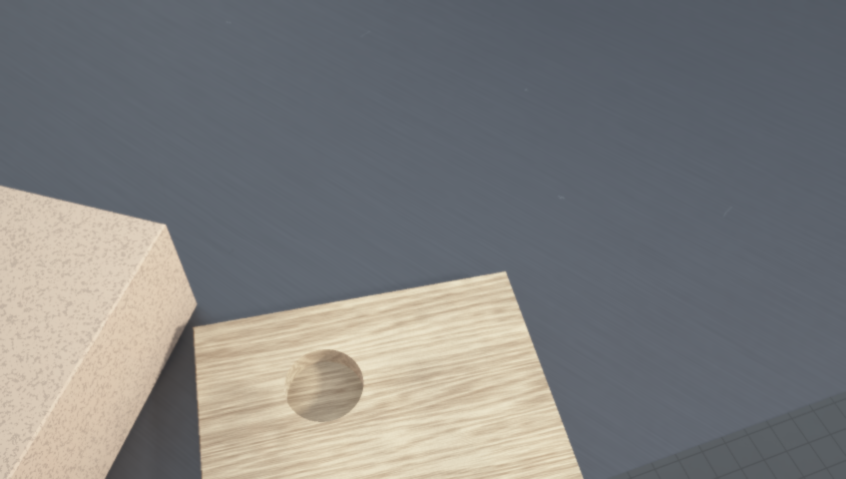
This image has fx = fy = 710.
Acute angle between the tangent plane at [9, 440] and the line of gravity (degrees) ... 90°
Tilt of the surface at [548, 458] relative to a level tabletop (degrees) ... 0°
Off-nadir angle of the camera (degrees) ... 37°
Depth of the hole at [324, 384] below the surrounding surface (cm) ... 1.3 cm
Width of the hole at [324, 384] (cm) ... 3.6 cm
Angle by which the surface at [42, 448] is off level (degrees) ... 90°
